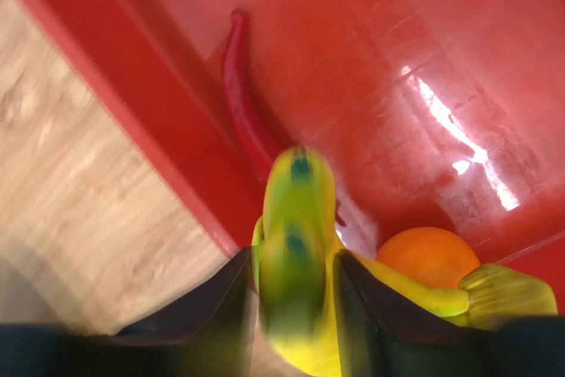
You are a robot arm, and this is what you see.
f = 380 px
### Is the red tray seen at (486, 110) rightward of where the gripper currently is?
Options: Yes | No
Yes

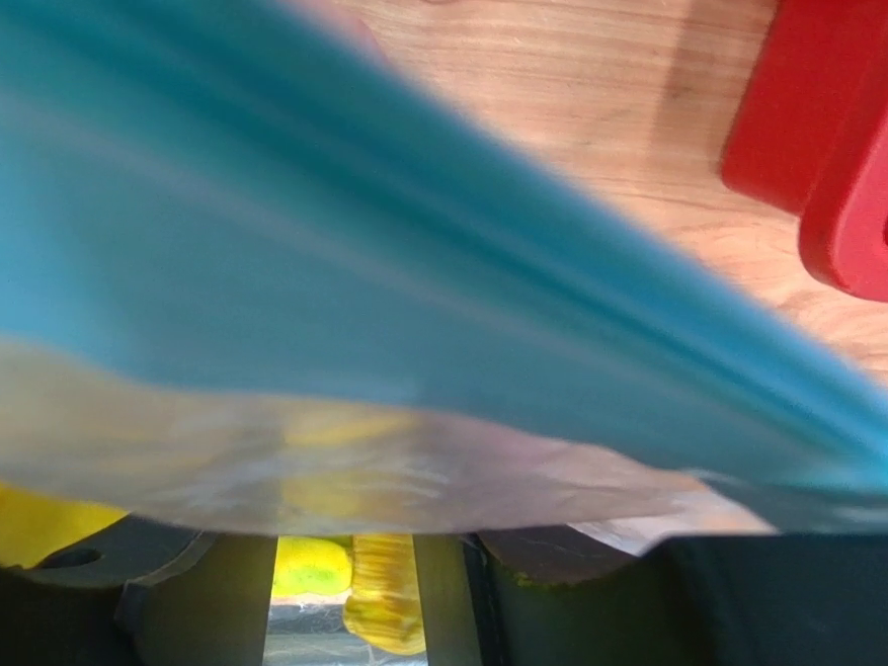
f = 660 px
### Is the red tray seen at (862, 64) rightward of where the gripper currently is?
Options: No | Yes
Yes

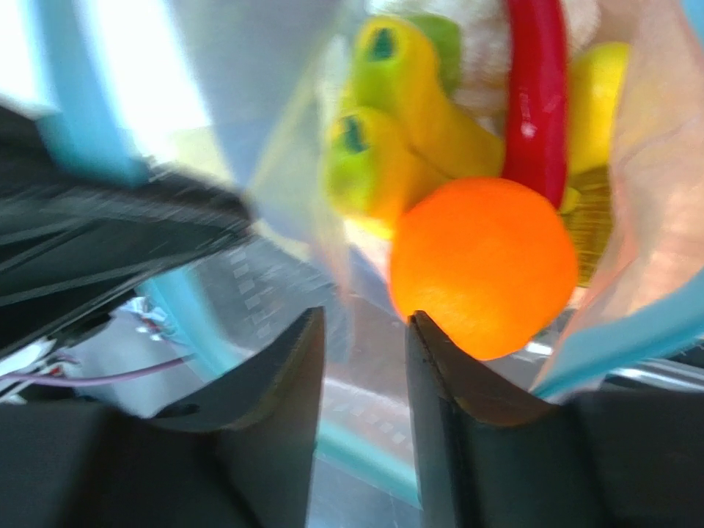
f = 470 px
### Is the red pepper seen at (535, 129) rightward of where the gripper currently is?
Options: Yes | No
Yes

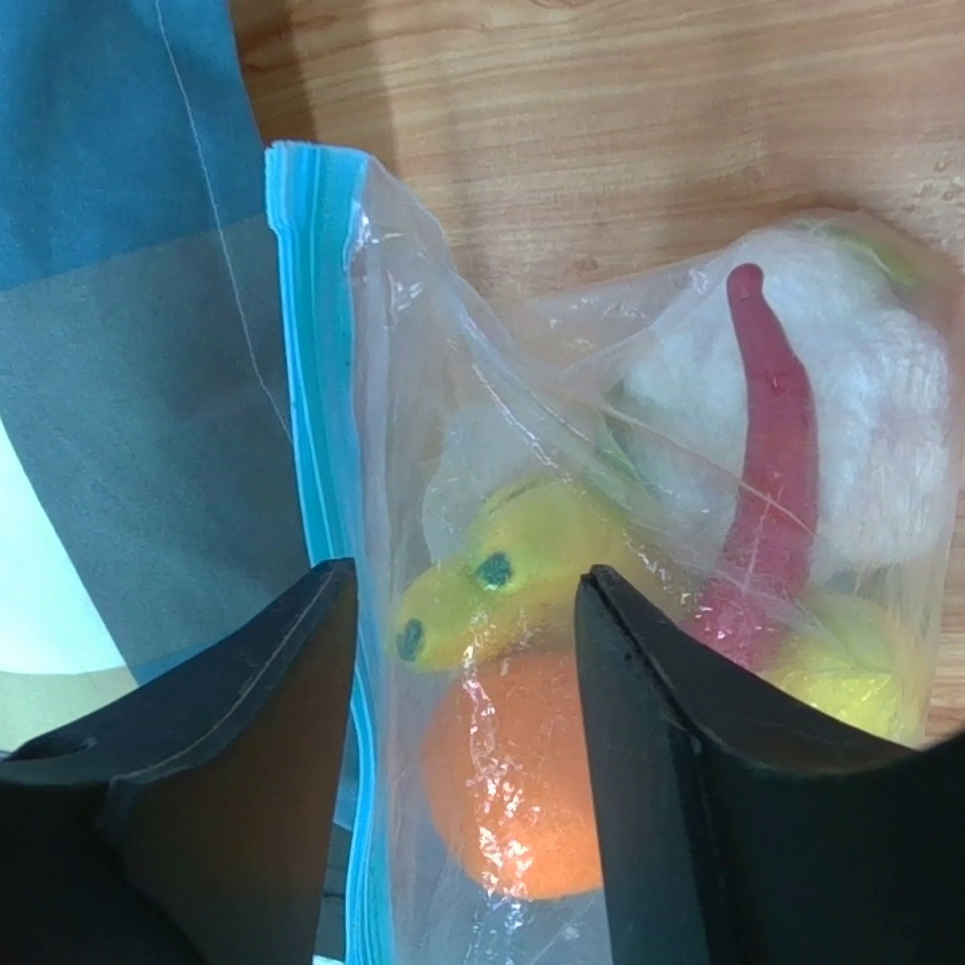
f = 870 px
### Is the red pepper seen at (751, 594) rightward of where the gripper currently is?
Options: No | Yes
Yes

